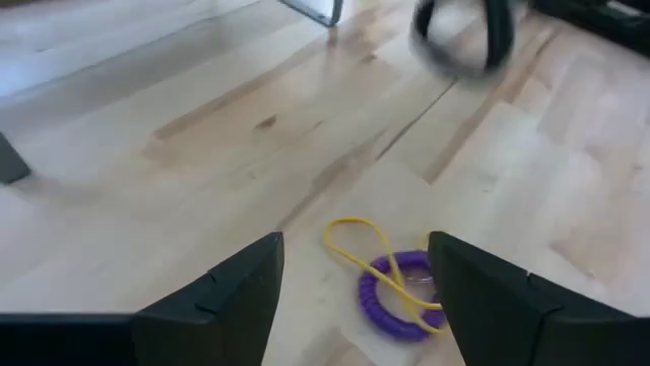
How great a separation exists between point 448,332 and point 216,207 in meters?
0.153

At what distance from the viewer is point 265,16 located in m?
0.351

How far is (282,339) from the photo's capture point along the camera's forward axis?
16.6 centimetres

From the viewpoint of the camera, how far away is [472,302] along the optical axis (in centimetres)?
8.1

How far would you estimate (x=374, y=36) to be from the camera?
36.4 cm

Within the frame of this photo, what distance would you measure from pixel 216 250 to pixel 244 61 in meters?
0.187

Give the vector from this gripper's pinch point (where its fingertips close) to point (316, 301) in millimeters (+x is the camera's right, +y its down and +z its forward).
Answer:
(-16, 44, 70)

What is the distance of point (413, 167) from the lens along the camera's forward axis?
0.829 ft

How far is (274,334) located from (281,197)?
85 mm

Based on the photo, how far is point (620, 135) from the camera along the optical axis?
325 millimetres

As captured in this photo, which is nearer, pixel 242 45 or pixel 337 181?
pixel 337 181

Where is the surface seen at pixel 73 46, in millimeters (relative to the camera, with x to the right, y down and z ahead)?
(-212, -117, 272)

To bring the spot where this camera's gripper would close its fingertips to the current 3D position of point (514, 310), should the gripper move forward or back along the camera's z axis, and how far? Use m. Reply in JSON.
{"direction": "back", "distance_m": 0.043}

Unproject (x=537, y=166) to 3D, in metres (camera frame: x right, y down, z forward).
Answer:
(0.178, -0.017, 0.277)

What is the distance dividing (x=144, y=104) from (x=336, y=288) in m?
0.196

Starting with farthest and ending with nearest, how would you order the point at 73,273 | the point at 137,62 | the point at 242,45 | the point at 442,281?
the point at 242,45 > the point at 137,62 > the point at 73,273 > the point at 442,281

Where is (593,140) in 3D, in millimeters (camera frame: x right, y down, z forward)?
(256, -44, 313)

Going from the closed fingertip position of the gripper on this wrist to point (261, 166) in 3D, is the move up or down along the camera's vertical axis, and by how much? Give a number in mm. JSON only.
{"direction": "up", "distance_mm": 33}

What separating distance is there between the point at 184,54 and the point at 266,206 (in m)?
0.176

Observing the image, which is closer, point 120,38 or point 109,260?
point 109,260

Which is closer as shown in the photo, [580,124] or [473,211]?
[473,211]

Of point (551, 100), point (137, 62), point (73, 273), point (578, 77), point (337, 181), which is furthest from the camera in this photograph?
point (578, 77)

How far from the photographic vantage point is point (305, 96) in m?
0.282

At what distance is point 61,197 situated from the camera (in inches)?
7.53

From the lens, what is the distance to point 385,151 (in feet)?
0.846

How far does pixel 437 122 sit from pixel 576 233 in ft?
0.443

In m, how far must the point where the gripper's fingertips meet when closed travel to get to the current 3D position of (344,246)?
0.095
